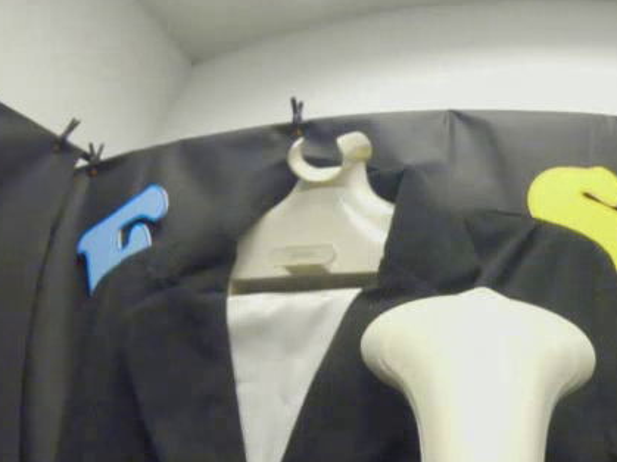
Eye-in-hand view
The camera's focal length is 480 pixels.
If you measured from the camera, would pixel (598, 272) or pixel (221, 115) be closer?
pixel (598, 272)
Does the camera see pixel (181, 368) from a shorter distance than pixel (471, 192)? Answer yes or no.
yes
distance from camera to pixel (234, 295) in centimeters? Round it.
31 cm
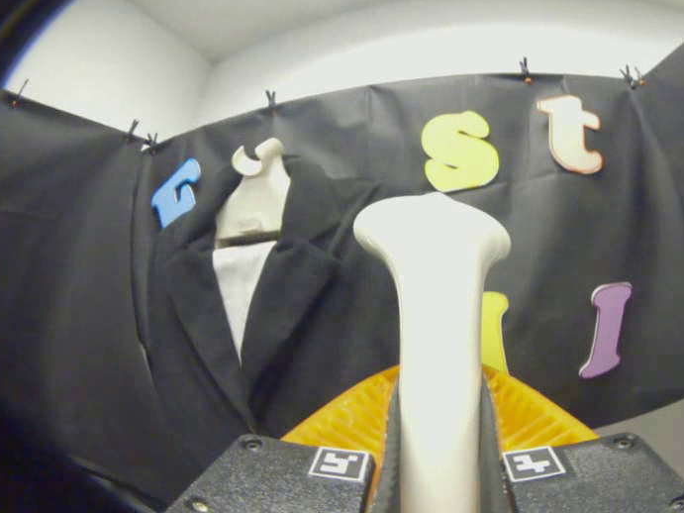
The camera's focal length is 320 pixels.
If you measured from the camera, would the white garment steamer near (436, 315) or the black jacket near (287, 305) be closer?
the white garment steamer
Does the camera see pixel (300, 282) from a shorter distance than the cream mannequin bust near (256, 201)? Answer yes or no.
yes
distance from camera to pixel (378, 419) in centimeters? Round it.
10 cm
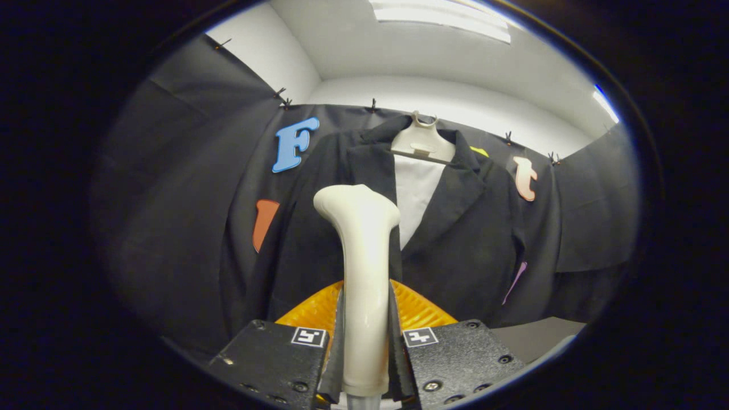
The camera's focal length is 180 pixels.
If you measured from the camera, would the dark jacket near (455, 227) or pixel (277, 185) be closer?
the dark jacket near (455, 227)
Does the camera see pixel (421, 200) from a shorter distance than the garment steamer near (361, 257)? Answer yes or no.
no
distance from camera to pixel (271, 259) in centimeters? Round it.
22 cm
